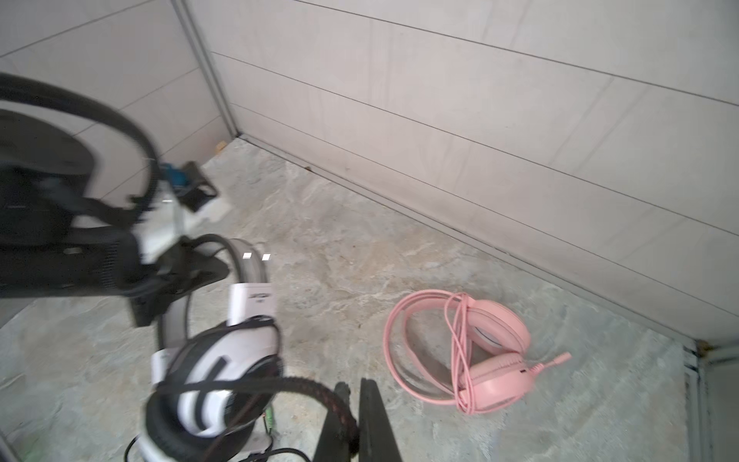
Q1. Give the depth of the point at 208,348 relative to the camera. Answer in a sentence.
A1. It's about 214 millimetres away.

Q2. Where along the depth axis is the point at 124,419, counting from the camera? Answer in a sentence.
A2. It's roughly 419 millimetres from the lens.

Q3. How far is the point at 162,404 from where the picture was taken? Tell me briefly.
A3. About 225 millimetres.

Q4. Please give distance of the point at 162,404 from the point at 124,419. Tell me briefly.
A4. Looks like 313 millimetres.

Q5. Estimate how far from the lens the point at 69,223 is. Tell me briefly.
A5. 172 millimetres from the camera.

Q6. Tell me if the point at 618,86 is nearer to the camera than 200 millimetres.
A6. No.

